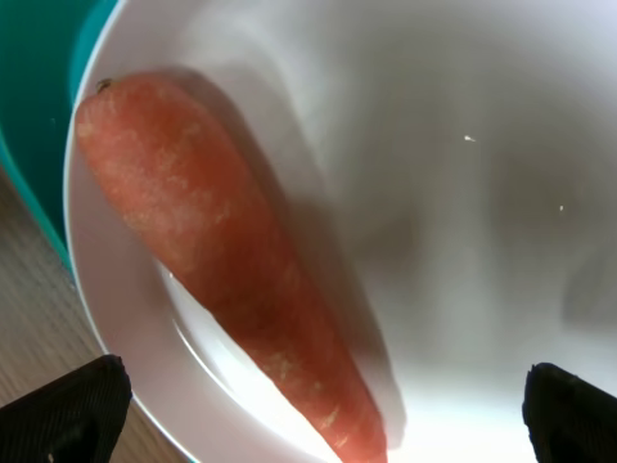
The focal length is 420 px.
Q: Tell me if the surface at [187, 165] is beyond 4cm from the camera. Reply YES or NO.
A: YES
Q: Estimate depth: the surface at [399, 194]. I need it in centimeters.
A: 11.1
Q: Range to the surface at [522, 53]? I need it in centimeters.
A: 9.2
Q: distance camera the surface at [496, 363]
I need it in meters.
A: 0.122
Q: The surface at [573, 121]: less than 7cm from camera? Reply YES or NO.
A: NO
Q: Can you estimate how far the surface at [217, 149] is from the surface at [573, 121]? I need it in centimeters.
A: 8.2
